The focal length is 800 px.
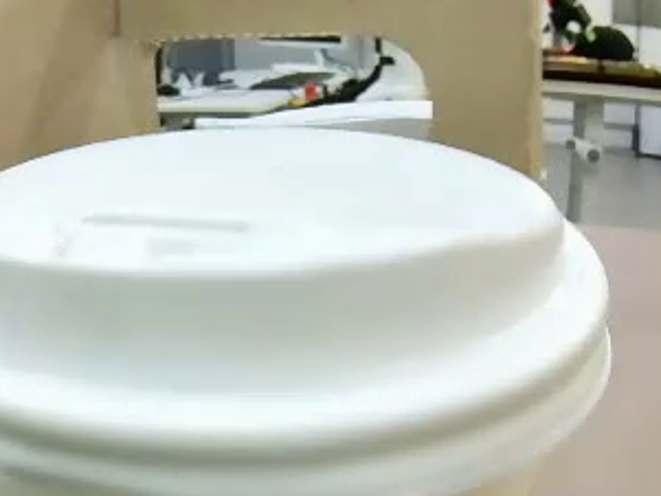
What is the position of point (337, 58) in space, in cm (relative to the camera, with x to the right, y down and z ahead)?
(3.7, -71.1, 295.5)

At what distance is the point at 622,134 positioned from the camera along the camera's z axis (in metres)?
5.626

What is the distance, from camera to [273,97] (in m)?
2.388

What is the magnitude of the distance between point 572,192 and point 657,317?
1.481 m

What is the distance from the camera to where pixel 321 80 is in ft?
9.144

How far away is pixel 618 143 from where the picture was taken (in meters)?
5.622

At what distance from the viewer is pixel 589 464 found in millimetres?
356

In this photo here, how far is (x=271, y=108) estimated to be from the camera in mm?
2233

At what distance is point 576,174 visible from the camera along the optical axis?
6.300ft

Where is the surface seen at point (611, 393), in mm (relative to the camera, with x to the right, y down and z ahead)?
(158, 77, 423)

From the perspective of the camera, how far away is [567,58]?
203.7cm
